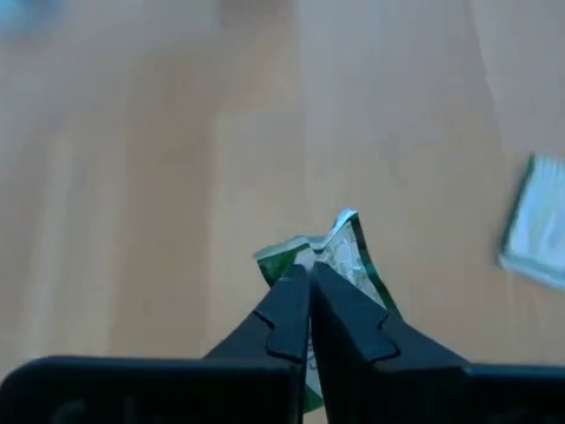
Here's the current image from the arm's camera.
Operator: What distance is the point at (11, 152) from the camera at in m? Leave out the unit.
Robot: 0.212
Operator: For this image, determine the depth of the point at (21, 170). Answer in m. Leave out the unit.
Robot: 0.208
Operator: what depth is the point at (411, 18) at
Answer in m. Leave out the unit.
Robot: 0.211
